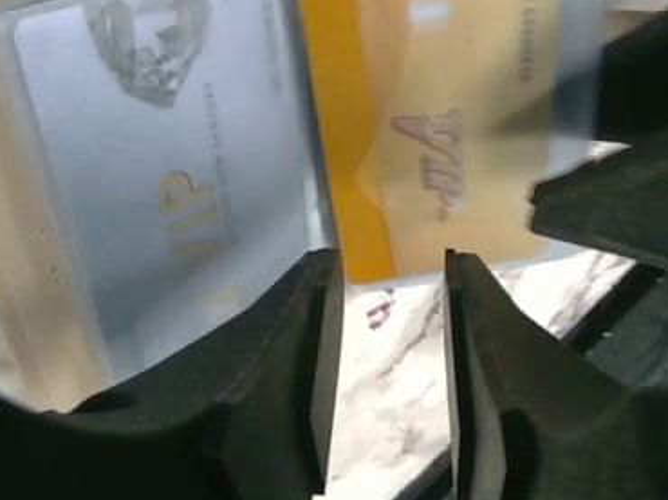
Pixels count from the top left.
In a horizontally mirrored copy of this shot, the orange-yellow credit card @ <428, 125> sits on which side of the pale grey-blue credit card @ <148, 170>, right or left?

left

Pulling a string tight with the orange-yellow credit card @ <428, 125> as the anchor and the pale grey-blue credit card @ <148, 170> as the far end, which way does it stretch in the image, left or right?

left

